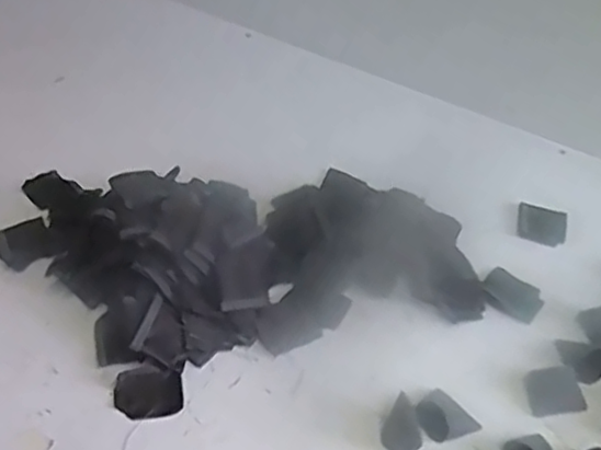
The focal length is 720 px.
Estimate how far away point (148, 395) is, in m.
0.571
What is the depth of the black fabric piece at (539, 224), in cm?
74.8
